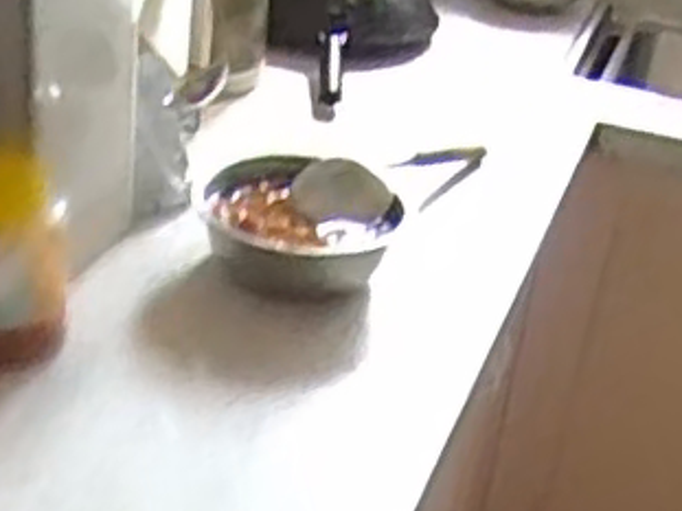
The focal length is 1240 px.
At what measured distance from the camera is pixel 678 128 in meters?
1.768

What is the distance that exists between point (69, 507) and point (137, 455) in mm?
81

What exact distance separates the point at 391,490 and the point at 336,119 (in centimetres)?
70.4

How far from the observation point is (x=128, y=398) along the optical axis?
99.0cm

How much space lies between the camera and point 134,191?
1245 mm

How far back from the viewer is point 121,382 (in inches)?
39.57

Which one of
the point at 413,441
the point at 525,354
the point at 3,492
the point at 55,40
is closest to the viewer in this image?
the point at 3,492

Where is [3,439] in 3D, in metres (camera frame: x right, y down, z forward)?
(-0.260, 0.142, 0.934)

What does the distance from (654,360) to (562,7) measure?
566 millimetres

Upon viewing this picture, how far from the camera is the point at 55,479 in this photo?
2.954ft

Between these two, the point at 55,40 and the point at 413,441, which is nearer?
the point at 413,441

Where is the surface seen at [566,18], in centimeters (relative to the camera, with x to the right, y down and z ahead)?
(34.4, -36.3, 197.7)

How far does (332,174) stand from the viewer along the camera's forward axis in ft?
4.000

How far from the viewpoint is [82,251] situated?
1221 millimetres

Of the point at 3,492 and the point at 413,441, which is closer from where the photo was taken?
the point at 3,492

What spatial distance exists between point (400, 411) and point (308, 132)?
1.804 ft

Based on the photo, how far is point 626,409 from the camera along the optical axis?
1.880 m

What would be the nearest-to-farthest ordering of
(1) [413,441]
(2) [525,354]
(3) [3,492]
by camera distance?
1. (3) [3,492]
2. (1) [413,441]
3. (2) [525,354]

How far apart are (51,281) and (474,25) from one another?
1175 millimetres

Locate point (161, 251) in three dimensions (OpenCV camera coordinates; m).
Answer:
(-0.171, -0.004, 1.171)

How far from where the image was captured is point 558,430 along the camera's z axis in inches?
76.06

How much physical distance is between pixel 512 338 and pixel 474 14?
52.5cm
